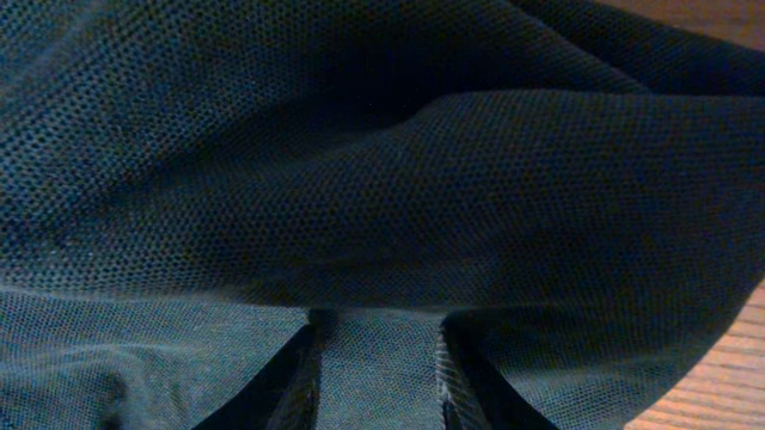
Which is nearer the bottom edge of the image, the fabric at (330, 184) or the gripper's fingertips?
the gripper's fingertips
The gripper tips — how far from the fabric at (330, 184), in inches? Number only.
2.0
